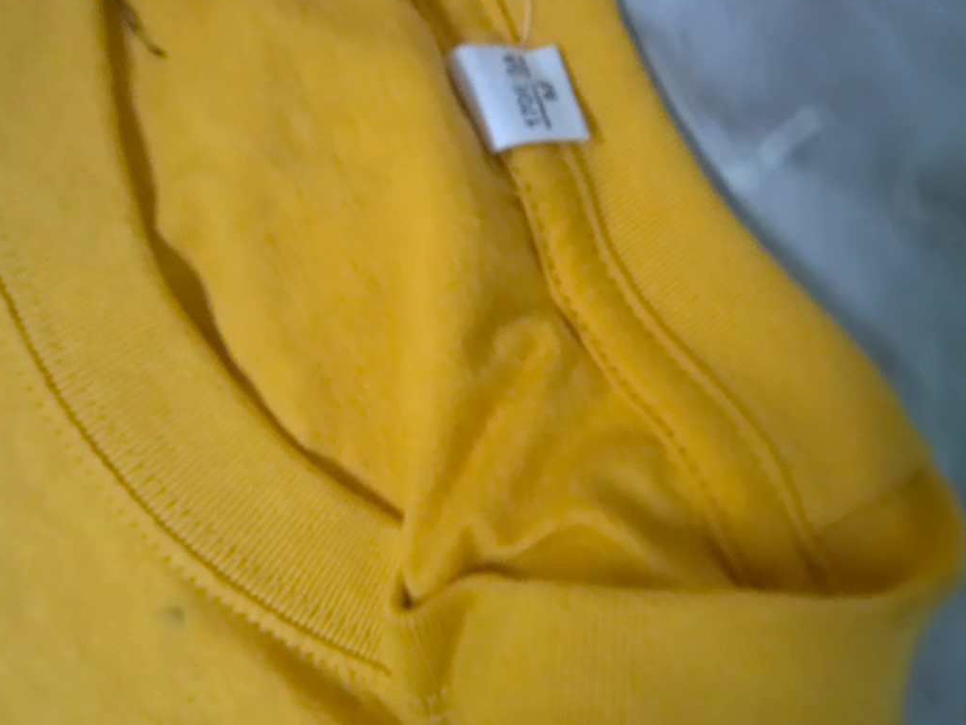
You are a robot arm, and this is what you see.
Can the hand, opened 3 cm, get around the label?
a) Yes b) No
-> a) Yes
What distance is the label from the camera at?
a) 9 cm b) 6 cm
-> a) 9 cm
